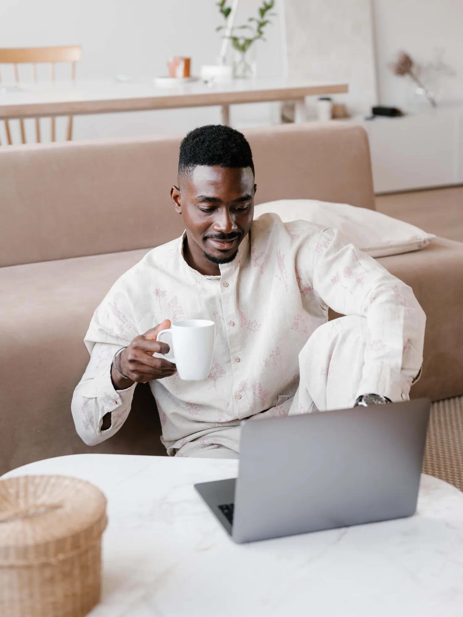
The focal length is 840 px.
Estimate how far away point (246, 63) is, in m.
4.008
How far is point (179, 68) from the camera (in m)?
3.750
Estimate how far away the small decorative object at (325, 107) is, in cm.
516.0
